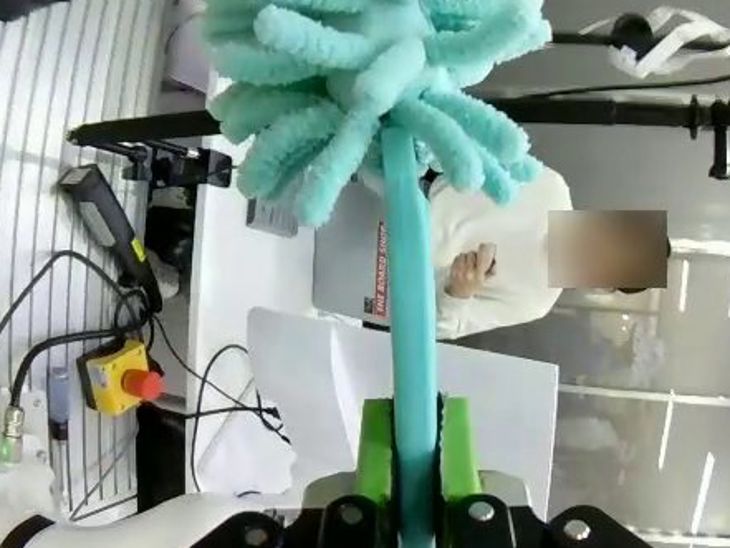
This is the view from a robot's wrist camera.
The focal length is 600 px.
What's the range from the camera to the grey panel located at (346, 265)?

about 3.5 ft

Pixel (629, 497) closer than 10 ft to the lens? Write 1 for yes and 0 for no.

1

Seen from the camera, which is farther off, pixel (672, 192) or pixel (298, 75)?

pixel (672, 192)

